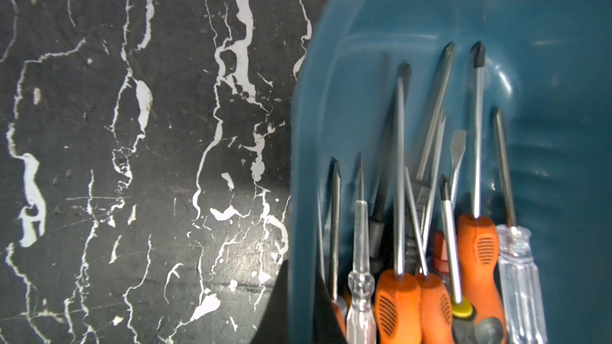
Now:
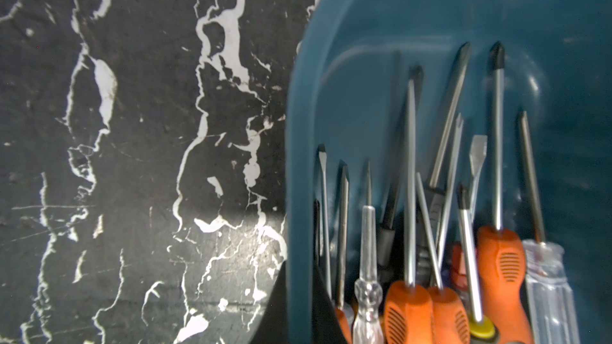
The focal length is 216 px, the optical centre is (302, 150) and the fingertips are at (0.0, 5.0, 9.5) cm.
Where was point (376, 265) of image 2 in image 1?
[368, 257]
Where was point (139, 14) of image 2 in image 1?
[172, 45]
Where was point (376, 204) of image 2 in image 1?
[367, 198]
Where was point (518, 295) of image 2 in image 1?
[492, 276]
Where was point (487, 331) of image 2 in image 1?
[466, 311]
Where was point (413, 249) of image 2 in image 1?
[401, 240]
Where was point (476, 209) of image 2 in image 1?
[457, 199]
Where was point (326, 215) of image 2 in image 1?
[319, 210]
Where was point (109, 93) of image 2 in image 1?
[146, 105]
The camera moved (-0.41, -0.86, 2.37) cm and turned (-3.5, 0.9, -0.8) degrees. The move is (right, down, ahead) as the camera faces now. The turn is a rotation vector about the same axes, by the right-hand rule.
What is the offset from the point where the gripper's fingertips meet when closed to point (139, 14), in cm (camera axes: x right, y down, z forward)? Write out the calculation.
In image 1: (172, 45)
Lens distortion: small
With the camera's turn undone = (172, 45) rotated by (3.5, -0.9, 0.8) degrees = (165, 25)
Shift in x = 165 - 139 = 26 px
Pixels from centre = 165 - 302 = -137 px
Depth = (focal length * move right - pixels from centre * move ahead) / shift = (216 * (-0.41) - (-137) * 2.37) / 26 = (-88.56 - (-324.69)) / 26 = 236.13 / 26 = 9.1 cm
Right of the camera ~ -6.9 cm
Down from the camera ~ -5.4 cm
Offset = (right, down, depth) - fingertips = (-6.9, -5.4, 9.1) - (0.0, 5.0, 9.5) = (-6.9, -10.4, -0.4) cm
Would closing now pinch that exact spot? no
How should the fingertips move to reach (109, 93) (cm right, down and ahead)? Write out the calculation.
In image 1: (146, 105)
Lens distortion: small
With the camera's turn undone = (146, 105) rotated by (3.5, -0.9, 0.8) degrees = (139, 88)
Shift in x = 139 - 109 = 30 px
Pixels from centre = 139 - 302 = -163 px
Depth = (focal length * move right - pixels from centre * move ahead) / shift = (216 * (-0.41) - (-163) * 2.37) / 30 = (-88.56 - (-386.31)) / 30 = 297.75 / 30 = 9.9 cm
Right of the camera = (x - centre x) * depth / focal length = (109 - 302) * 9.9 / 216 = -8.8 cm
Down from the camera = (y - centre y) * depth / focal length = (93 - 150) * 9.9 / 216 = -2.6 cm
Offset = (right, down, depth) - fingertips = (-8.8, -2.6, 9.9) - (0.0, 5.0, 9.5) = (-8.8, -7.6, 0.4) cm
Would closing now pinch that exact spot? no
